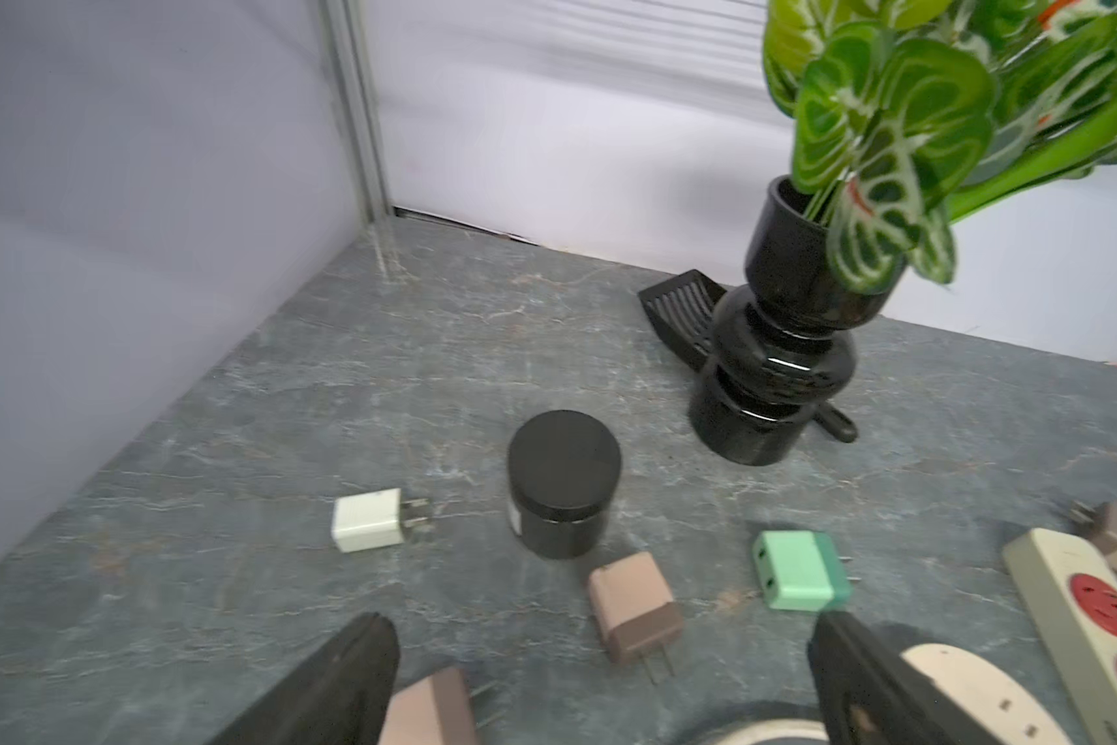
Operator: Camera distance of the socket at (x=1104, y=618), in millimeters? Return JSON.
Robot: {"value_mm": 267}
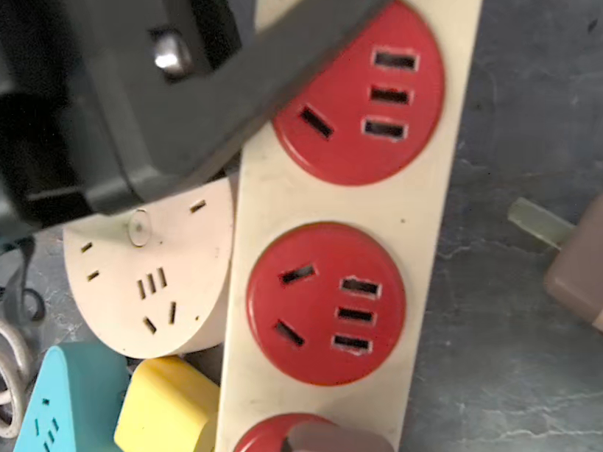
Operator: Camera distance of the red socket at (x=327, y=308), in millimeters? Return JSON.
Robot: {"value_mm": 108}
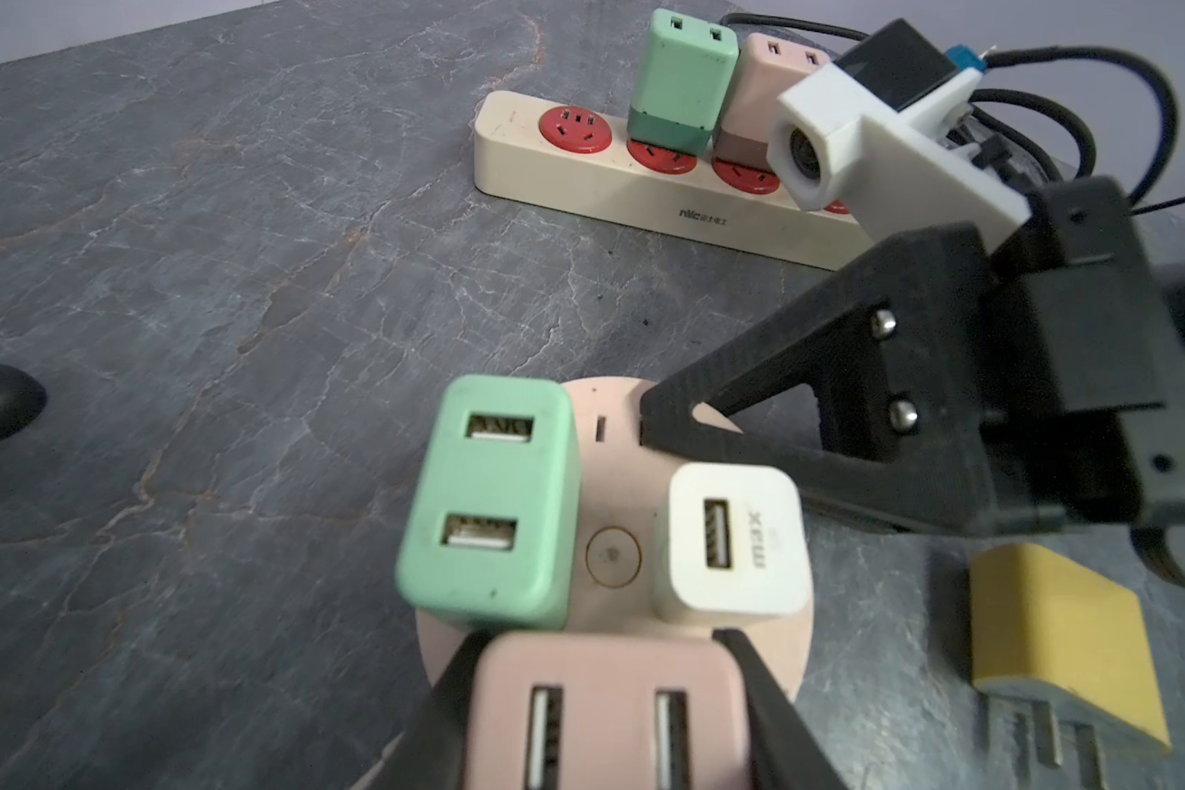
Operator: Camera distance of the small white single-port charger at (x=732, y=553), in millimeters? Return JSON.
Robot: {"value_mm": 78}
